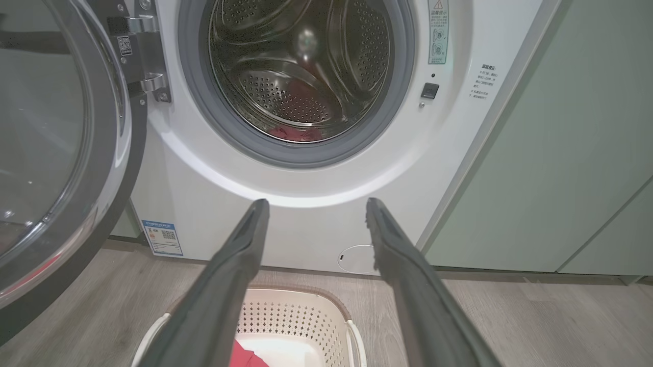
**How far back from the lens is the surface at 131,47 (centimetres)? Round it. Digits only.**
31

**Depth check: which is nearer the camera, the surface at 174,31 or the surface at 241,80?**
surface at 174,31

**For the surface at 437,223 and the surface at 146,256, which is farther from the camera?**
surface at 146,256

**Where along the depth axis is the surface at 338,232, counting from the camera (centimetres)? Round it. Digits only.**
55

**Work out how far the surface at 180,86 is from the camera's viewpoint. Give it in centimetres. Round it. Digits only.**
38

